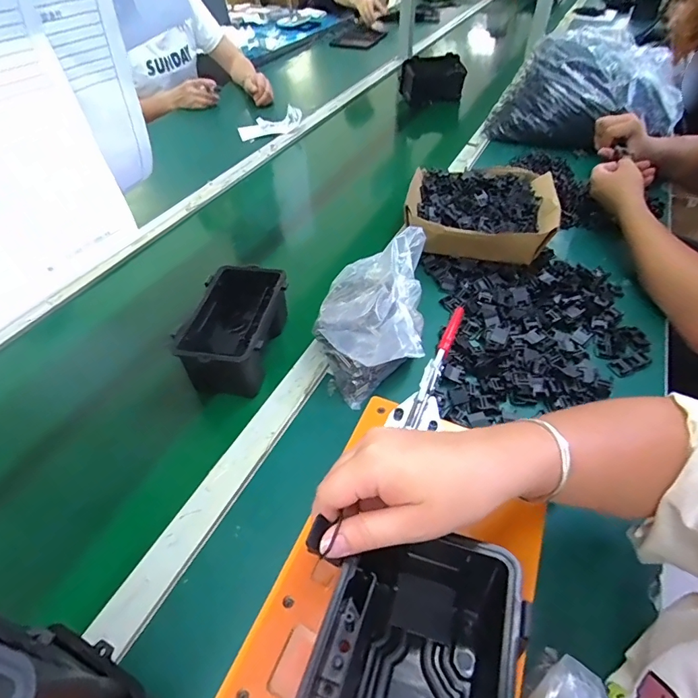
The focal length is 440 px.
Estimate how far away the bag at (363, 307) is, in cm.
53.9
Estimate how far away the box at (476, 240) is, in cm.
74.6
